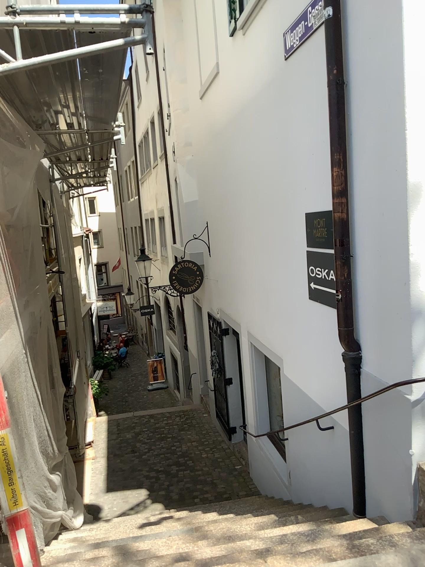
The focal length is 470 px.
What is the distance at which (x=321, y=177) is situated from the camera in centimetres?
342

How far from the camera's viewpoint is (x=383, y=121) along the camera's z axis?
8.36ft

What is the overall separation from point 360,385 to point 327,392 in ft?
2.17

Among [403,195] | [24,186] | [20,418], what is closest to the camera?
[403,195]

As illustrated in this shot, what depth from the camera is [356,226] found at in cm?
296

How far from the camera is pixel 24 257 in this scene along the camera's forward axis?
389cm

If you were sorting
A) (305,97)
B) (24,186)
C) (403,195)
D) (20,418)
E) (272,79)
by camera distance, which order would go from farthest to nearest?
(272,79) → (24,186) → (305,97) → (20,418) → (403,195)

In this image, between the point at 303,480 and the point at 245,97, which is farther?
the point at 245,97

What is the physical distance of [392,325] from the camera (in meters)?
2.67

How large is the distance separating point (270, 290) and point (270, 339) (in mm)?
537

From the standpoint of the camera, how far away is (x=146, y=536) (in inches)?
140

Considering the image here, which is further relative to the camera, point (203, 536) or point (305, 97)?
point (305, 97)

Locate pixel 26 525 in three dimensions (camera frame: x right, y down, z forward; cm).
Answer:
(-108, 140, 273)

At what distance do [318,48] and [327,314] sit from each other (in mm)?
1927

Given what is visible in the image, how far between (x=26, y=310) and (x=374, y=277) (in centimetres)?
265

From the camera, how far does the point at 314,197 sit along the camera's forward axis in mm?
3537

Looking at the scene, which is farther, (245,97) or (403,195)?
(245,97)

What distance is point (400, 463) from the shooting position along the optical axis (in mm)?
2658

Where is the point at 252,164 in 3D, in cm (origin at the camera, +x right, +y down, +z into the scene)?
(40, -121, 484)

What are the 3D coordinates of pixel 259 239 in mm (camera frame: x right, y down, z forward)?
(477, -445, 4930)

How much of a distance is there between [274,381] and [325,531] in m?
2.27

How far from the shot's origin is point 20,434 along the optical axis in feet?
9.04

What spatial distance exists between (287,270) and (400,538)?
2394 millimetres
